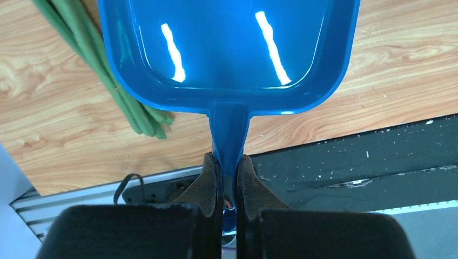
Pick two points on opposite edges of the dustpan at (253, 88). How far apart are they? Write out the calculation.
Real size ≈ 10.5 cm
Edges: (125, 88), (336, 88)
Apparent size = 336 - 125 = 211 px
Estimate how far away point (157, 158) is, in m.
0.317
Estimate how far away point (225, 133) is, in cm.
12.4
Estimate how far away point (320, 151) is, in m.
0.286
